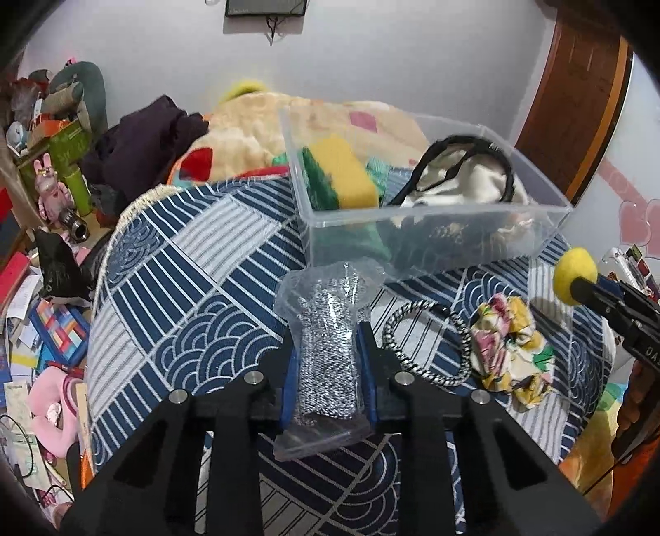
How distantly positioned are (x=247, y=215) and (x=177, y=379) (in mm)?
145

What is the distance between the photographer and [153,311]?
148 millimetres

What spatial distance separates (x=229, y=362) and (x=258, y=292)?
1.99 inches

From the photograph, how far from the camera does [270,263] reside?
0.18m

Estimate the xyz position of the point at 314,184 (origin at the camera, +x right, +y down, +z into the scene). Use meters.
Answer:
(-0.010, -0.051, 0.151)

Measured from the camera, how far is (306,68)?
1058 millimetres

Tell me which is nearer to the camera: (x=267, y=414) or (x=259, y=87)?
(x=267, y=414)

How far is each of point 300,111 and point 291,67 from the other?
1262 mm

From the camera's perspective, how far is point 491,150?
6.40 inches

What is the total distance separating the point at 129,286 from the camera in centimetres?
15.6

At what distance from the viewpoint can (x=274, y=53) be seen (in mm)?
951

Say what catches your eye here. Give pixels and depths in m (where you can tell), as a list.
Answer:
- clear plastic bin (433, 222)
- floral scrunchie (512, 346): 0.131 m
- beige blanket (264, 128): 0.543 m
- black-and-white braided hair band (429, 342)
- yellow-green sponge (342, 175): 0.144 m
- black headband (466, 161): 0.178 m

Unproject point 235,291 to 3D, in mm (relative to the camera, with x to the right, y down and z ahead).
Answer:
(-65, 17, 165)

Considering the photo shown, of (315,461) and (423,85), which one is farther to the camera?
(423,85)

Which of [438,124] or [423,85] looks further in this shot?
[423,85]

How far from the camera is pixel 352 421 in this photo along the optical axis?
9.0 cm

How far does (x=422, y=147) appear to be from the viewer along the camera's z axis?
10.34 inches

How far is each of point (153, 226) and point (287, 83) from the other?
132.7 cm
